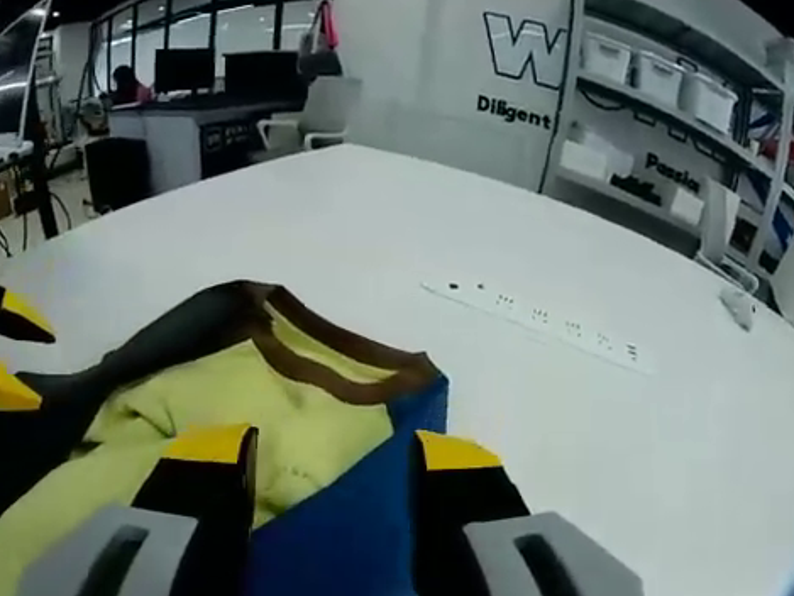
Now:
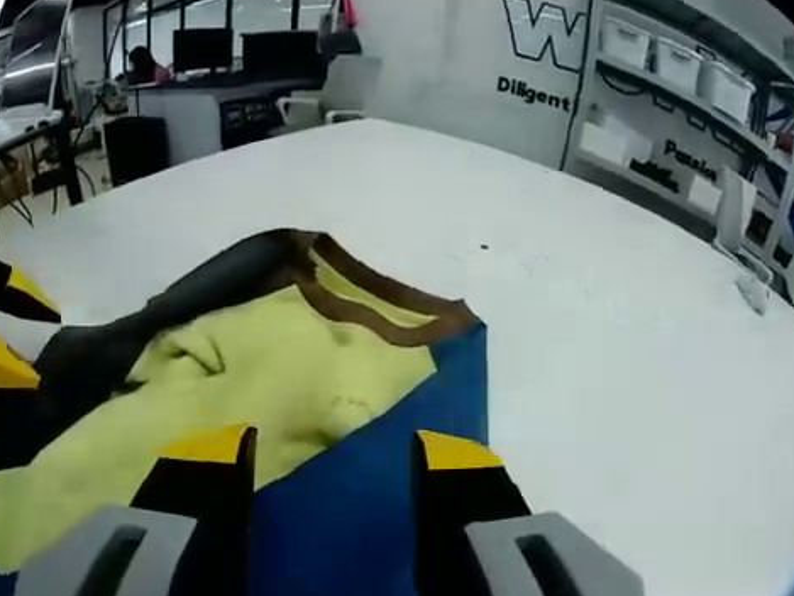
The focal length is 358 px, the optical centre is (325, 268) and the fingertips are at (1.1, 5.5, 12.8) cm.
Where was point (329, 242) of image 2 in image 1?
[285, 295]
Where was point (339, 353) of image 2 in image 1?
[293, 414]
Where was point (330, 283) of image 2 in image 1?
[287, 337]
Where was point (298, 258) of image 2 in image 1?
[254, 311]
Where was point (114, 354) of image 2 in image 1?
[84, 401]
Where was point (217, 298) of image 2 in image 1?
[179, 349]
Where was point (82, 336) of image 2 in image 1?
[53, 383]
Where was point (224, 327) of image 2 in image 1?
[177, 387]
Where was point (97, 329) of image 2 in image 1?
[64, 378]
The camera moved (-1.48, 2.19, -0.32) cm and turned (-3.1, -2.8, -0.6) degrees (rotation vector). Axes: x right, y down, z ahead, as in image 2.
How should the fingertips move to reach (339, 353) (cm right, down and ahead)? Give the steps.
In image 1: (293, 414)
Lens distortion: too large to triangulate
Estimated depth ~ 22.1 cm
Right of the camera = (x - centre x) * depth / focal length = (339 - 325) * 22.1 / 358 = 0.9 cm
Down from the camera = (y - centre y) * depth / focal length = (353 - 268) * 22.1 / 358 = 5.2 cm
Offset = (right, down, depth) - fingertips = (0.9, 5.2, 22.1) - (1.1, 5.5, 12.8) = (-0.2, -0.3, 9.3) cm
Is that point where the fingertips would close? no
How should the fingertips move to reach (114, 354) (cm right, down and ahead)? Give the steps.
In image 1: (84, 401)
Lens distortion: too large to triangulate
Estimated depth ~ 18.7 cm
Right of the camera ~ -12.9 cm
Down from the camera ~ 5.3 cm
Offset = (right, down, depth) - fingertips = (-12.9, 5.3, 18.7) - (1.1, 5.5, 12.8) = (-14.0, -0.2, 5.9) cm
Is that point where the fingertips would close? no
